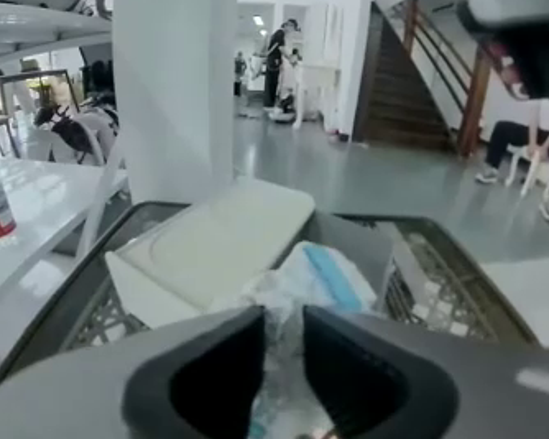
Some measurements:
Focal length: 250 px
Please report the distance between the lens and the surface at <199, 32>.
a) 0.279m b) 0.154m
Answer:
a
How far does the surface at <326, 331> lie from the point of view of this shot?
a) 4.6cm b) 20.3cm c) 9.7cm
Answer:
c
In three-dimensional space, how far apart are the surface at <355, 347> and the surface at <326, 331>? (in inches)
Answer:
0.7in
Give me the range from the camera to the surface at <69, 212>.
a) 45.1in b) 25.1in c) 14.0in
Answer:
c
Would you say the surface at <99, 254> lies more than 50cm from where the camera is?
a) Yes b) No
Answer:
b
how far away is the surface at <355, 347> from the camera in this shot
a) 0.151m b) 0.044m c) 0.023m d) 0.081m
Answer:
d
